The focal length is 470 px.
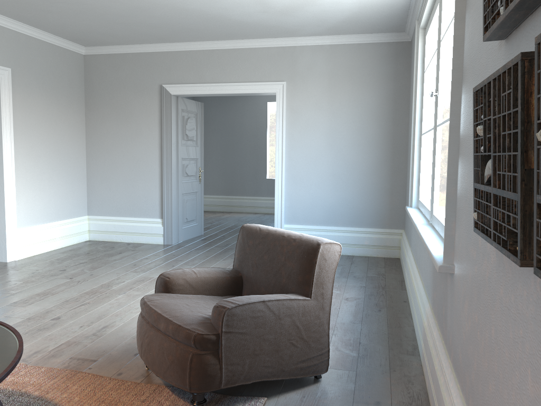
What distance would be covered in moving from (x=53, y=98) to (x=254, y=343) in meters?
5.10

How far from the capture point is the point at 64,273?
4.89 meters

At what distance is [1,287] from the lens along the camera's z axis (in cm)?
436

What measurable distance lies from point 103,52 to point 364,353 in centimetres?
553

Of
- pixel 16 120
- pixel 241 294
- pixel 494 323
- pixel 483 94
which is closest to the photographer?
pixel 483 94

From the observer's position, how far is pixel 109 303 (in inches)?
155

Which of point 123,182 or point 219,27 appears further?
point 123,182

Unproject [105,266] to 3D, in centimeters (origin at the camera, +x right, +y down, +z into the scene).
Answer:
(-183, 74, 522)

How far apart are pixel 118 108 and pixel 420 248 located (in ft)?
15.5

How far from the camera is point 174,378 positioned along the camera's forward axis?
2.20m

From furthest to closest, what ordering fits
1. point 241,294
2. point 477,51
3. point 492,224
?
1. point 241,294
2. point 477,51
3. point 492,224

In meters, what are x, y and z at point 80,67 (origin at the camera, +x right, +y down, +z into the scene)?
(-2.67, -1.85, 6.58)

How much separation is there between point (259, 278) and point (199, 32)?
392 centimetres

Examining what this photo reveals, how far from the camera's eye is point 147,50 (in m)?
6.40

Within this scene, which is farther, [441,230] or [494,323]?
[441,230]

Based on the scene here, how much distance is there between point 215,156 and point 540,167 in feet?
32.7

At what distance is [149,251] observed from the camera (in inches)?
240

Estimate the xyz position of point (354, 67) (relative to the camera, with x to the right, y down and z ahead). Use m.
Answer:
(1.05, -1.65, 5.82)

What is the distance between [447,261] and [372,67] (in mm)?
4186

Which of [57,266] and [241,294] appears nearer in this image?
[241,294]

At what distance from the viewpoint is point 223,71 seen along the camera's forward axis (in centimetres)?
620

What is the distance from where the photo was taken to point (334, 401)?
7.84ft

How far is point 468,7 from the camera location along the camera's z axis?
1.91 metres
